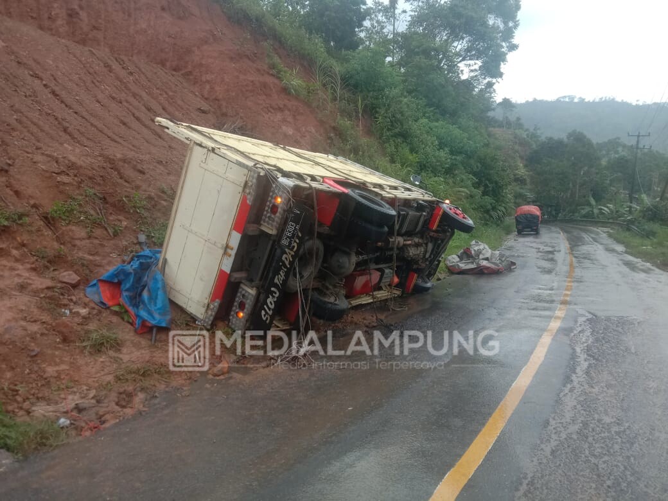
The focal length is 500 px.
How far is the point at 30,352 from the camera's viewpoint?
4.29m

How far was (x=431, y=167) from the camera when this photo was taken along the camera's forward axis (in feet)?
67.9

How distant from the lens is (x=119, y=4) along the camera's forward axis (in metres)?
12.9

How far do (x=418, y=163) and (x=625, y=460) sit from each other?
1748 centimetres

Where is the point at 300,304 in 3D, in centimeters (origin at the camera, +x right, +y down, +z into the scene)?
(-38, 60, 555)

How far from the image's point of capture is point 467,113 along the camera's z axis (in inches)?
1172

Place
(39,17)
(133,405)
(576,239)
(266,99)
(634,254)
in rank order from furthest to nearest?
(576,239) → (634,254) → (266,99) → (39,17) → (133,405)

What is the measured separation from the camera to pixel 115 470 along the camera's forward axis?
10.6ft

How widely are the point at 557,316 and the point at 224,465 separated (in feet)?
19.3

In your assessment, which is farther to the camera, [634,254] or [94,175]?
[634,254]

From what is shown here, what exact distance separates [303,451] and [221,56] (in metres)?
12.9

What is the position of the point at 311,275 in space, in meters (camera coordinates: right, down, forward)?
(-0.26, 0.28, 5.66)

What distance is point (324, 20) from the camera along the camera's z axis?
22375 millimetres

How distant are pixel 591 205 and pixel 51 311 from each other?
149 ft

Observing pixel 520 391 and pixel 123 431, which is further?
pixel 520 391

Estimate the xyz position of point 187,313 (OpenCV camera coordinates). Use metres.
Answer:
(-1.68, 0.73, 5.69)

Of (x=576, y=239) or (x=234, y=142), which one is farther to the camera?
(x=576, y=239)

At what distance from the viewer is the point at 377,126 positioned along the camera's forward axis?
63.7ft

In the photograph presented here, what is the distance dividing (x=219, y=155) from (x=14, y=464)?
11.1ft

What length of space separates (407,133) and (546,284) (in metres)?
11.7

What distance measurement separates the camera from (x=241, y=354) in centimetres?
526

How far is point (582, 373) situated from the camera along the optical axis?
5.11 m

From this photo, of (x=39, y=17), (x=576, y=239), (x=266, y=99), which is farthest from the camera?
(x=576, y=239)
